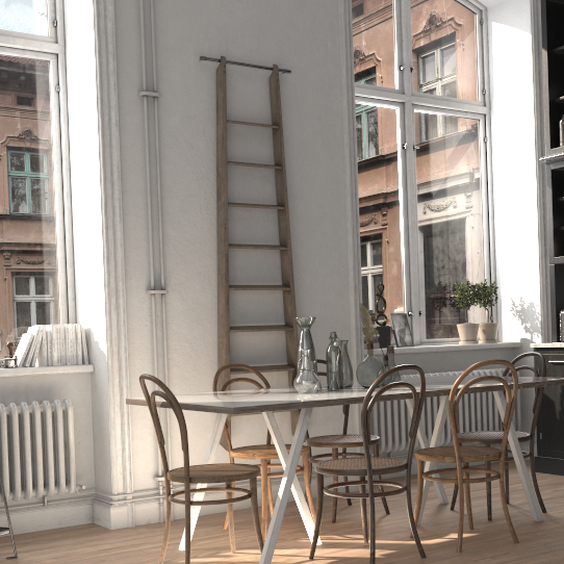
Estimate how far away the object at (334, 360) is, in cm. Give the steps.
Endpoints: (332, 331), (335, 390)
Physical size ≈ 31.1 cm
Size in pixels = √((335 − 332)² + (390 − 331)²) = 59 px
Focal length ≈ 920 px
Depth = focal length × physical size ÷ size in pixels = 920 × 31.1 ÷ 59 = 484.9 cm
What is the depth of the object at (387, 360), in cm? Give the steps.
Endpoints: (388, 340), (378, 385)
Physical size ≈ 25.1 cm
Size in pixels = √((388 − 378)² + (385 − 340)²) = 46 px
Depth = focal length × physical size ÷ size in pixels = 920 × 25.1 ÷ 46 = 502.0 cm
